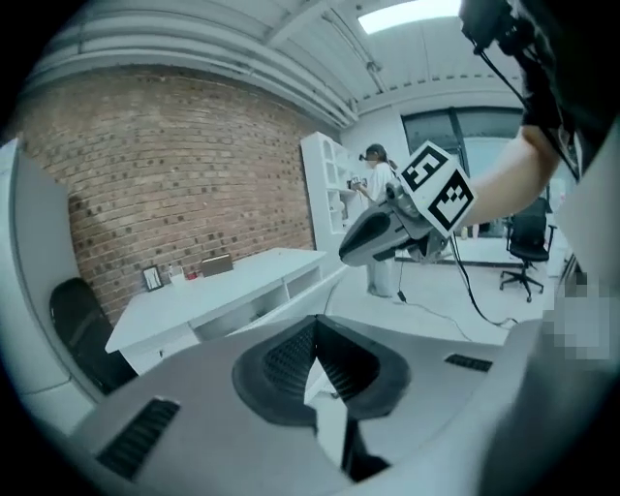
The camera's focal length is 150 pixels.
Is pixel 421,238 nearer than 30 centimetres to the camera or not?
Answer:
yep
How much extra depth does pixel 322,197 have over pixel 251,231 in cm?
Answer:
33.6 centimetres
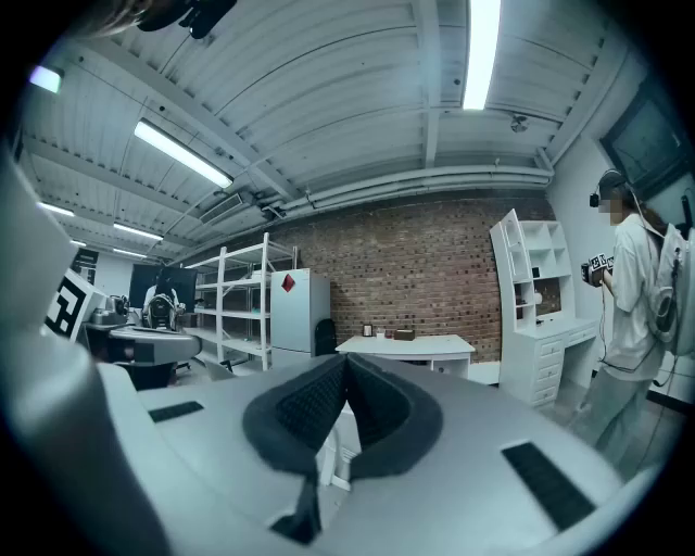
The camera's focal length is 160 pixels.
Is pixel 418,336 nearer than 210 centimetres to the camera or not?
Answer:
yep
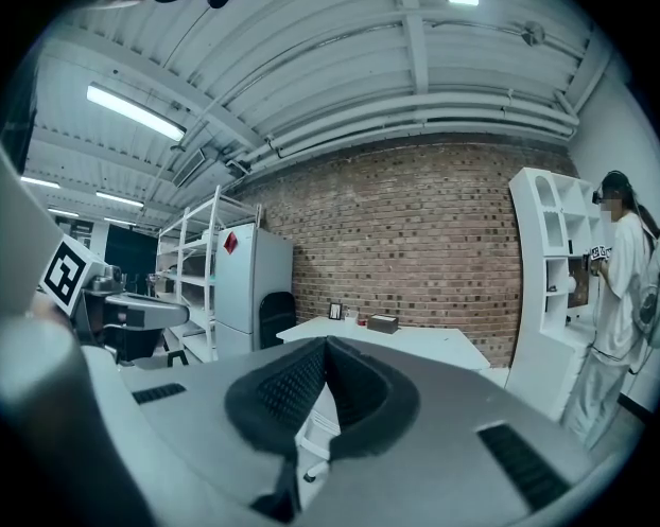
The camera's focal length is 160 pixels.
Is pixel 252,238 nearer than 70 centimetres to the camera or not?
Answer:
nope
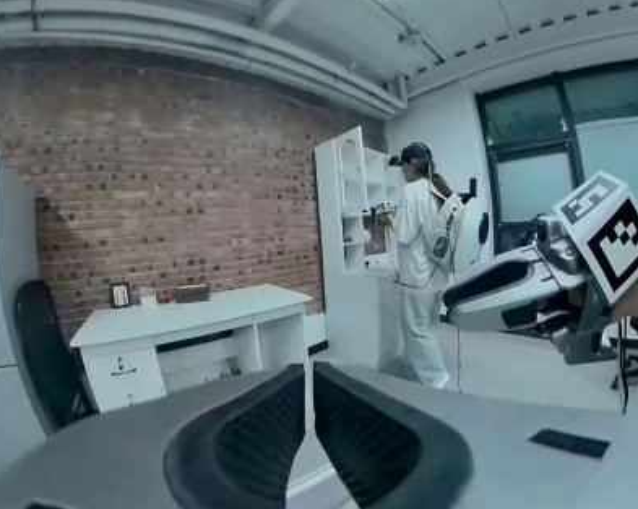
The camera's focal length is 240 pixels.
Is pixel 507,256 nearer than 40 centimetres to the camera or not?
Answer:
yep
